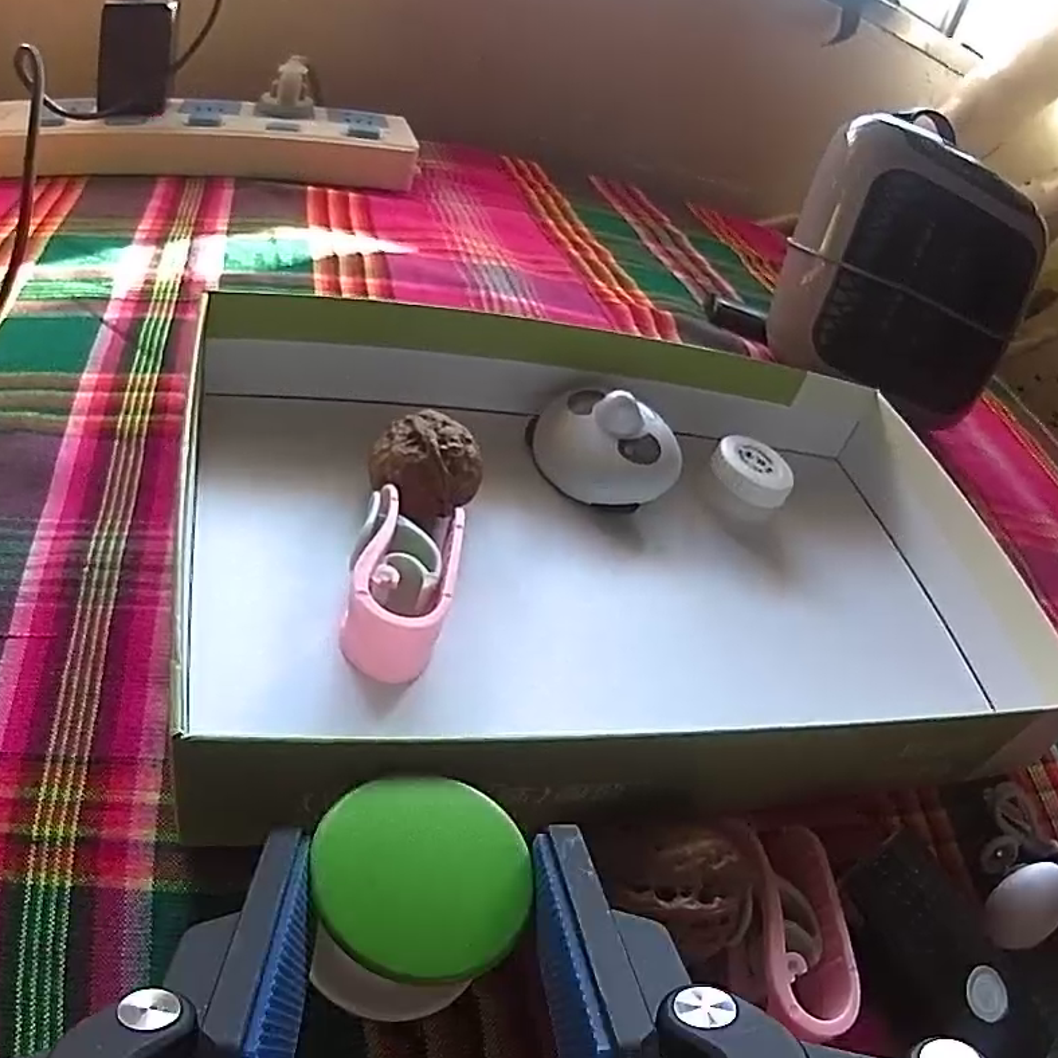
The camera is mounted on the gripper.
If you rotated the image a half turn, which side of the green cap located at (416, 863) would the white round cap located at (752, 469) be on, right or left?
=> Left.
If a lamp at the camera lit two equally pale objects, which would get less light, the white round cap located at (752, 469) or the green cap located at (416, 863)?
=> The white round cap.
Towing the white round cap located at (752, 469) and the green cap located at (416, 863) away from the lens together, is the green cap located at (416, 863) the trailing one?
=> Yes.
After a left-right flip of the image, is the walnut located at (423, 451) to the right or left of the white round cap located at (752, 469)?
=> Right.
